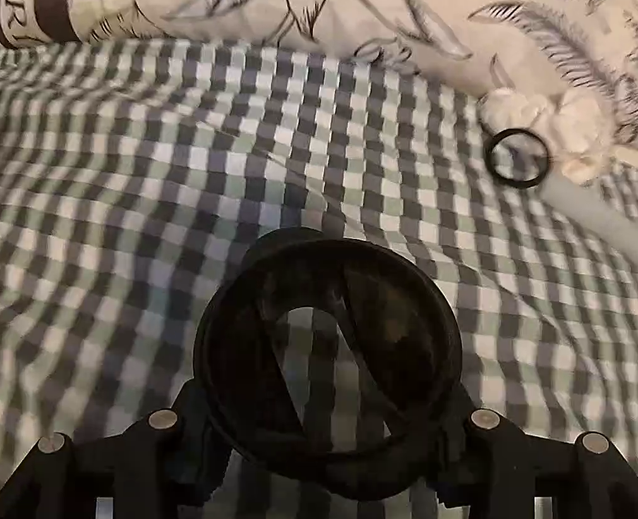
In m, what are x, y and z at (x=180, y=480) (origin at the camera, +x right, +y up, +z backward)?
(-0.028, -0.045, -0.066)

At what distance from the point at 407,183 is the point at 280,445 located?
141 mm

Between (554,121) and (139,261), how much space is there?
0.23m

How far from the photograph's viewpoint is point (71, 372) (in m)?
0.11

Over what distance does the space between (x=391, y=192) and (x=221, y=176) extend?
78 millimetres

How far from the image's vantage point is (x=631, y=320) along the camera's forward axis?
15.6 cm

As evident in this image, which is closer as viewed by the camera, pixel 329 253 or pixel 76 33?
pixel 329 253

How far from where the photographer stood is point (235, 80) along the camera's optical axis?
20.0 cm

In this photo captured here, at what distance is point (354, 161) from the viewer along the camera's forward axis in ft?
0.60

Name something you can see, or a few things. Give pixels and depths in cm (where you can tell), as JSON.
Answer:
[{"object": "black ring", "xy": [518, 159]}, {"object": "dark see-through cup", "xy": [328, 352]}, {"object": "crumpled white tissue", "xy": [558, 124], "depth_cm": 19.0}]

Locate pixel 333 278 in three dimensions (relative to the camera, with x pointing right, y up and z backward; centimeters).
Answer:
(0.4, -0.6, -11.3)

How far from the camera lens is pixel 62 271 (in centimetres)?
13.3

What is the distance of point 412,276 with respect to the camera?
0.10m

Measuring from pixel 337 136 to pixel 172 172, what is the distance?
8.3 cm

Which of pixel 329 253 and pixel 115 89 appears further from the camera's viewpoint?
pixel 115 89

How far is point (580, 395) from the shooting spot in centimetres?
13.2

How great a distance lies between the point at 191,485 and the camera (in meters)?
0.07

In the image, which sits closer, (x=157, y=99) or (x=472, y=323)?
(x=472, y=323)
